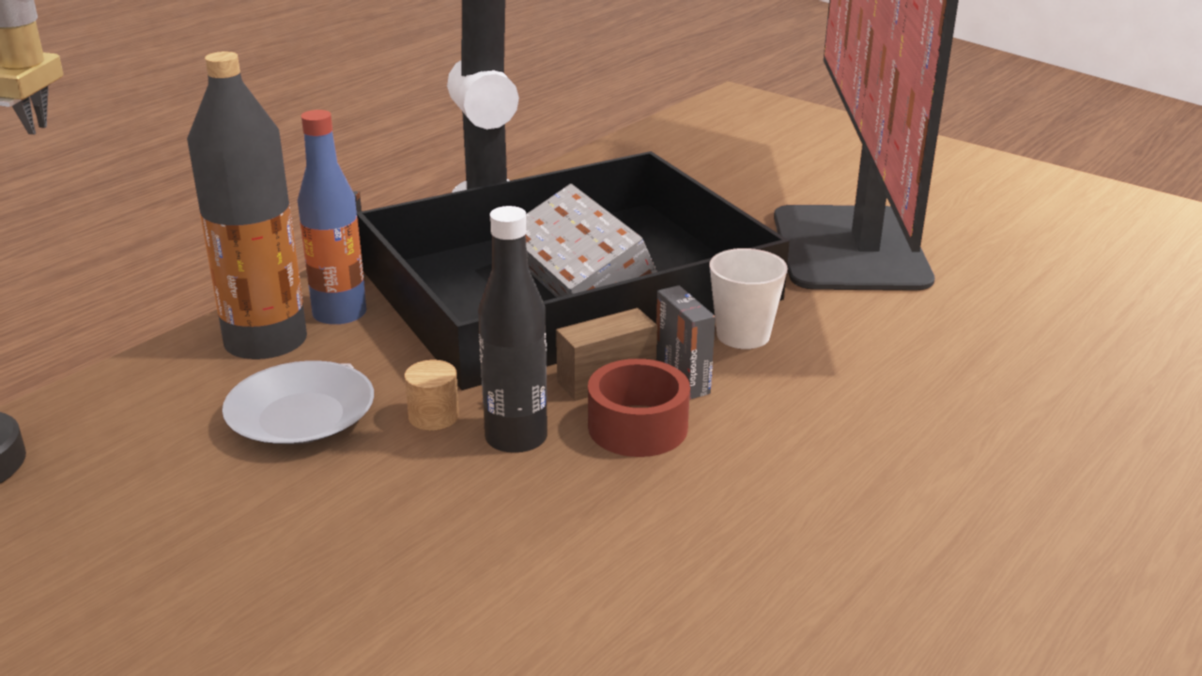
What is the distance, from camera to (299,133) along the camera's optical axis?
12.333 feet

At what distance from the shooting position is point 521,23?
4.789 m

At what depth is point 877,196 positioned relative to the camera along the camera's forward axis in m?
1.446

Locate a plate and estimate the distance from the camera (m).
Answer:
[298, 402], 1.204 m

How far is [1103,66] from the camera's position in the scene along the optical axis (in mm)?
4235

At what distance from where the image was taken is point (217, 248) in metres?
1.220

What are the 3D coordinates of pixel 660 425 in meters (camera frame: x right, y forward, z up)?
(0.055, 1.122, -0.081)

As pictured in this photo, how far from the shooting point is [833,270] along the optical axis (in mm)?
1439

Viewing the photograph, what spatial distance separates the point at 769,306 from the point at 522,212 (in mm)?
341

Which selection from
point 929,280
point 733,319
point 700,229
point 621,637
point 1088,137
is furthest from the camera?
point 1088,137

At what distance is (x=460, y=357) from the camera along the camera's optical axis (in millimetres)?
1211

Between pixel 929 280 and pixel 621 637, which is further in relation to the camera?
pixel 929 280

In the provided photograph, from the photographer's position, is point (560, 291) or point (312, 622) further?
point (560, 291)

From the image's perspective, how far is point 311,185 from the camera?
1.271 metres

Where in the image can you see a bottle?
(245, 217)

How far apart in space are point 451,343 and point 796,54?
3.508 metres

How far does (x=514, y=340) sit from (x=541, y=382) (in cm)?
6.0

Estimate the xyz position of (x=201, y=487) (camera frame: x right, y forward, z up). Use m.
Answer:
(-0.358, 1.093, -0.134)

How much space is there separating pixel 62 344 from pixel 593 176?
1.635 meters
